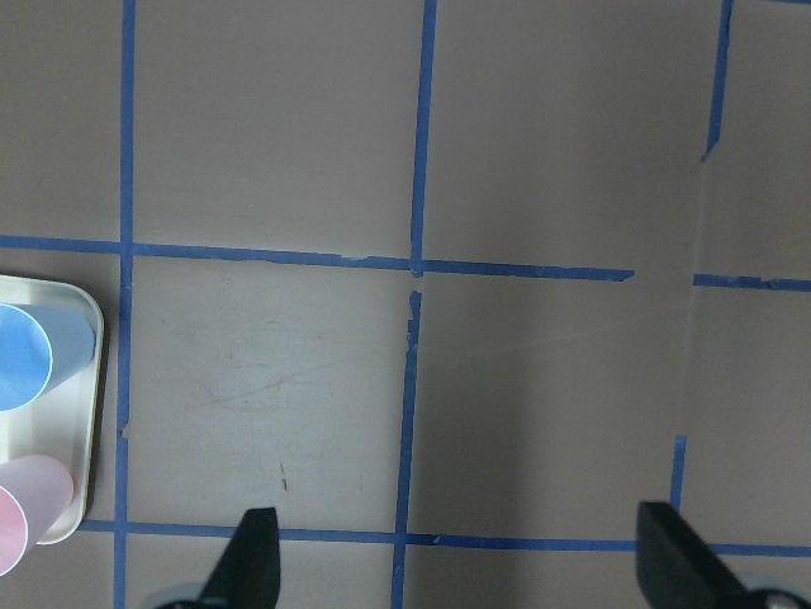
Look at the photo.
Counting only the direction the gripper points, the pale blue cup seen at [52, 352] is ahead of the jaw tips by 25 cm.
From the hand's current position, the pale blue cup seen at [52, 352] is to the left.
